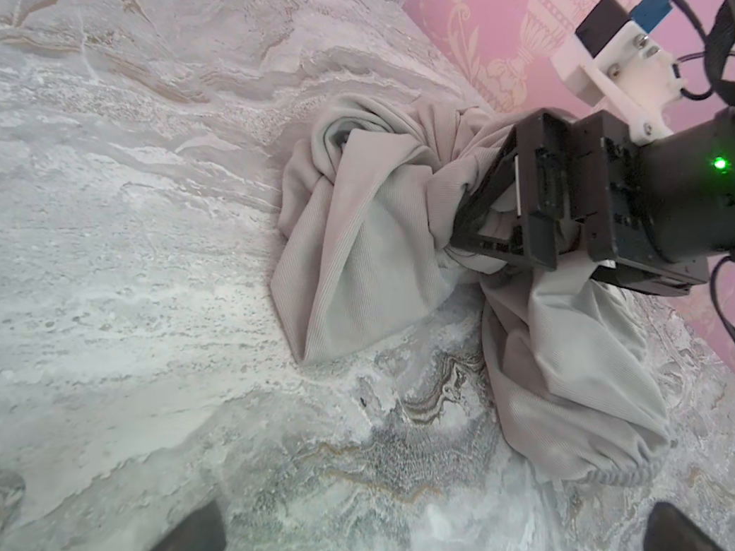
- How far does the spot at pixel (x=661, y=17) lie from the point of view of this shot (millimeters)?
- Around 227 mm.
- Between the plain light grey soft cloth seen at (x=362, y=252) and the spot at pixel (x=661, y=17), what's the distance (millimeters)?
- I get 196 mm.
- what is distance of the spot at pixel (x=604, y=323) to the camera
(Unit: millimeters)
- I'd estimate 240 mm.
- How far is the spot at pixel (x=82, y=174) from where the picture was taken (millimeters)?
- Its depth is about 242 mm.
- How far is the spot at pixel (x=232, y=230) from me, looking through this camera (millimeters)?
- It's 264 mm away.
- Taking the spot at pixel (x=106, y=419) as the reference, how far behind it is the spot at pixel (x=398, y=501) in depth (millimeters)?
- 30 mm behind.
